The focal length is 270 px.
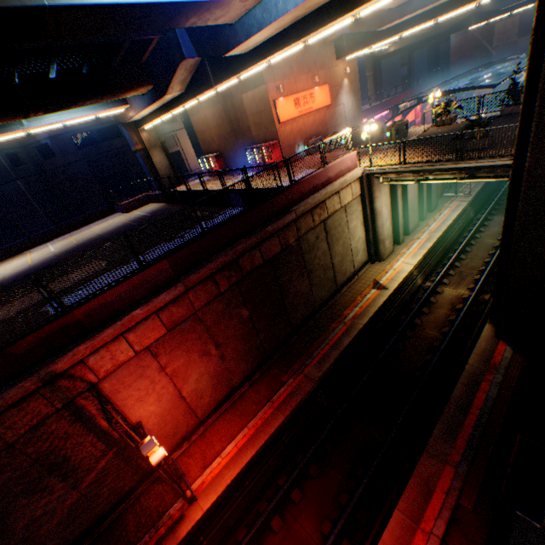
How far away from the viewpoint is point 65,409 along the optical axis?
8062mm

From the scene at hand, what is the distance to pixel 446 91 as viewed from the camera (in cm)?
2814

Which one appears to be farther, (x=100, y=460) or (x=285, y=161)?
(x=285, y=161)

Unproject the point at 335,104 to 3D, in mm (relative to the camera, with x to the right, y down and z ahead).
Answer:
(5739, -15420, 24984)

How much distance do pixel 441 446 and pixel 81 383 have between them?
11.4 meters

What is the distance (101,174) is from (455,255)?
130ft

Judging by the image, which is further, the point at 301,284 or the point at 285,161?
the point at 301,284

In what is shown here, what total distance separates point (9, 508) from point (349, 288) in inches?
638

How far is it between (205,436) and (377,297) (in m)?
11.0

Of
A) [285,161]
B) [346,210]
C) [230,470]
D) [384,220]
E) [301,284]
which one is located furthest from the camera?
[384,220]

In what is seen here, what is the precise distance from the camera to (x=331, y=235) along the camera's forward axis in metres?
15.1

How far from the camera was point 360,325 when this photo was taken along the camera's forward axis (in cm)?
1398

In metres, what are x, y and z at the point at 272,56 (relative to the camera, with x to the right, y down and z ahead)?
(-0.02, -9.96, 12.58)

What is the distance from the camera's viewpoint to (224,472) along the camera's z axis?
988 centimetres

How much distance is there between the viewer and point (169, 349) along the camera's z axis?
390 inches

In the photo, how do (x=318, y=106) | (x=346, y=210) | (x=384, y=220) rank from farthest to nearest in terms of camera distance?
(x=318, y=106) > (x=384, y=220) > (x=346, y=210)

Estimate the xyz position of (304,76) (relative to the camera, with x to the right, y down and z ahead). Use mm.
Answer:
(2571, -15802, 21938)

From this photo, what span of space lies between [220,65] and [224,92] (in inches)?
349

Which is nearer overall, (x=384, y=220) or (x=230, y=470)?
(x=230, y=470)

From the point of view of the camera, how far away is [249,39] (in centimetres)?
1130

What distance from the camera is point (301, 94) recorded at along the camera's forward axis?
21.9 meters

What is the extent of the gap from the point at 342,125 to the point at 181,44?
55.2 feet

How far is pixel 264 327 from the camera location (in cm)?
1299
